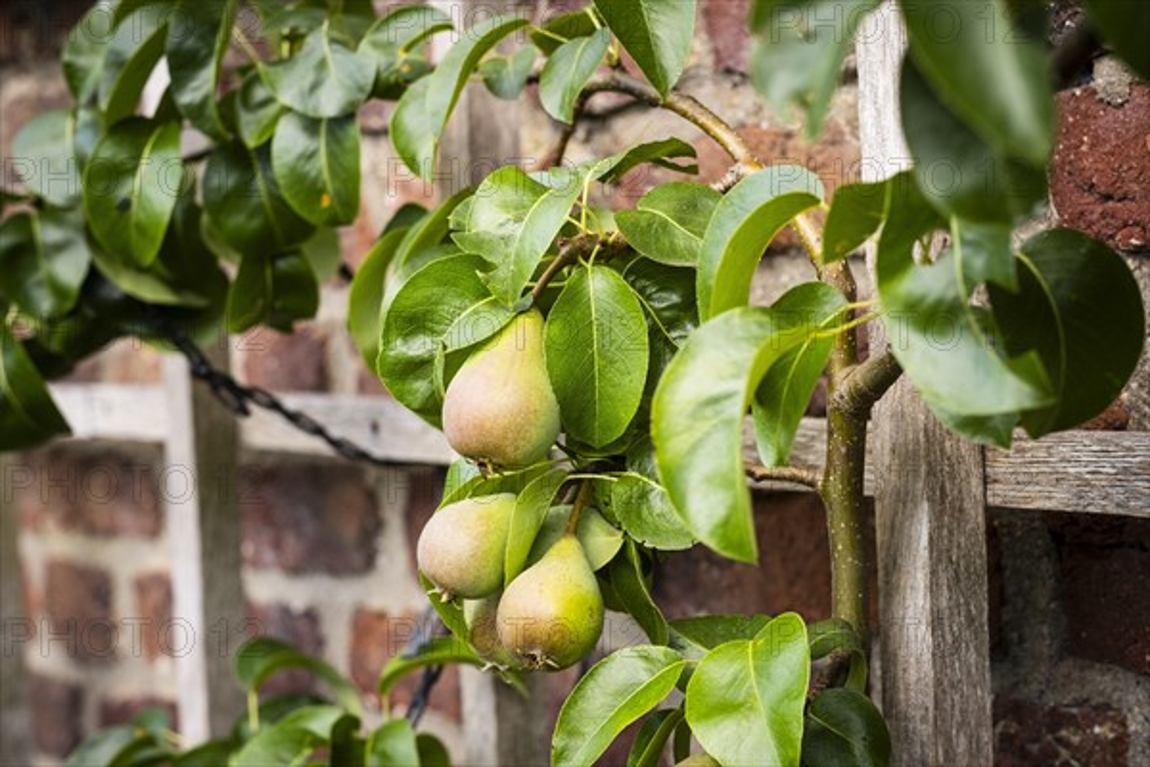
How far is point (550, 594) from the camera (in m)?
1.135
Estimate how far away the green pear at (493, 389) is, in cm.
114.5
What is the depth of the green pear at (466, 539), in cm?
115.5
